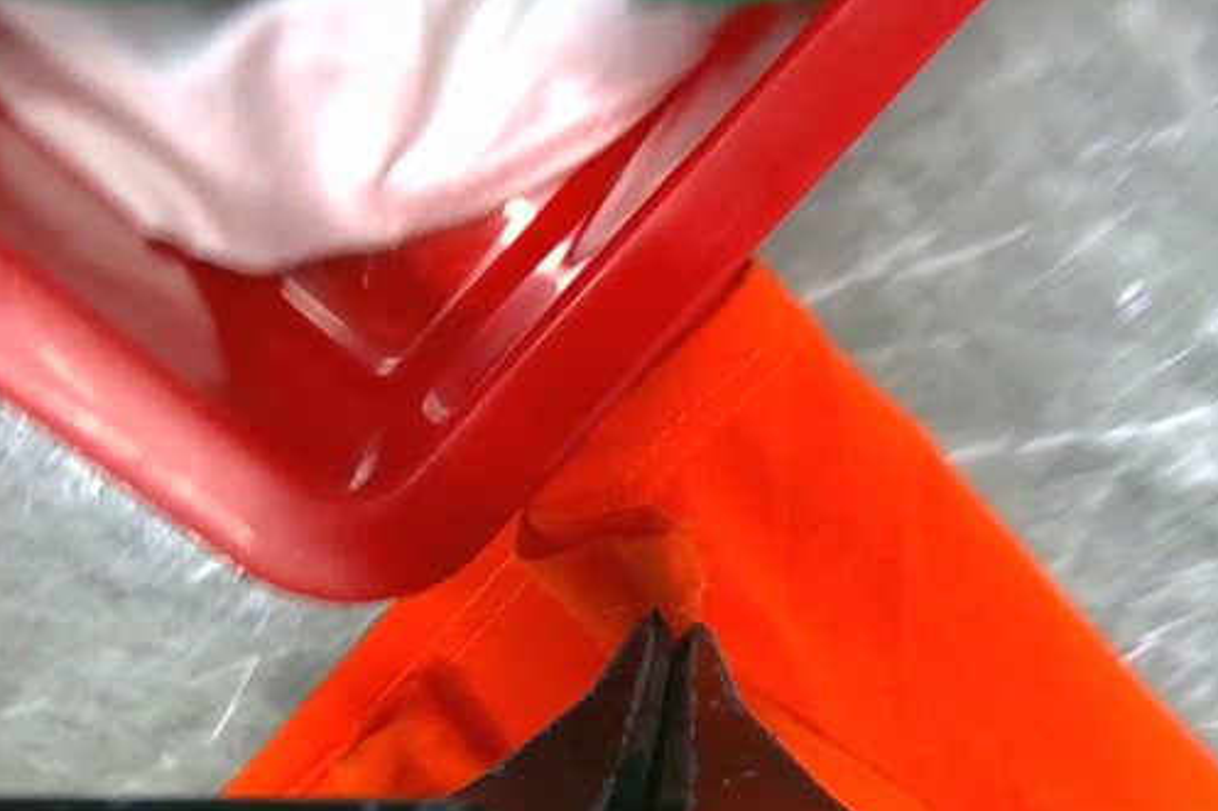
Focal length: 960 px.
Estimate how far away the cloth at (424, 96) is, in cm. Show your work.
Actual size ≈ 10.2 cm
Opposite edges: (36, 136), (687, 70)
Apparent size = √((687 - 36)² + (136 - 70)²) = 654 px
Depth = focal length × actual size / apparent size = 960 × 10.2 / 654 = 15.0 cm
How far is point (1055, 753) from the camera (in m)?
0.24
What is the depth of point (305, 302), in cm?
17.0
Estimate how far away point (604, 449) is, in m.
0.20
